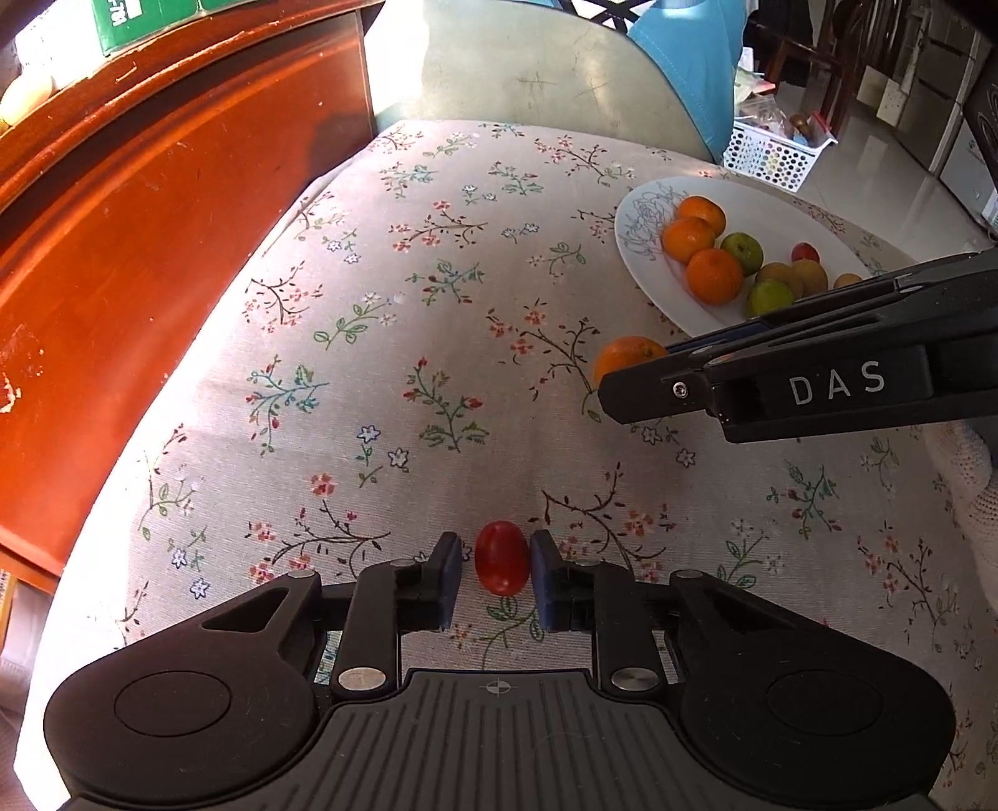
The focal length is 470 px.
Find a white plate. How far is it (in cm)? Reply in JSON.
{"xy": [753, 212], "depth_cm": 28.7}
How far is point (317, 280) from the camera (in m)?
0.254
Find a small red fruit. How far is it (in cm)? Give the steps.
Pixel: (500, 544)
Edge pixels: (500, 521), (503, 595)
Apparent span = √((503 − 500)² + (595 − 521)²) = 74 px
True span ≈ 2.6 cm
Depth = focal length × true span ÷ apparent span = 470 × 2.6 ÷ 74 = 16.5 cm
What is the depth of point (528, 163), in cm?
31.8
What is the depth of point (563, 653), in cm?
15.1
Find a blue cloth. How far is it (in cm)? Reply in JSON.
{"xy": [705, 66], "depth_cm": 25.8}
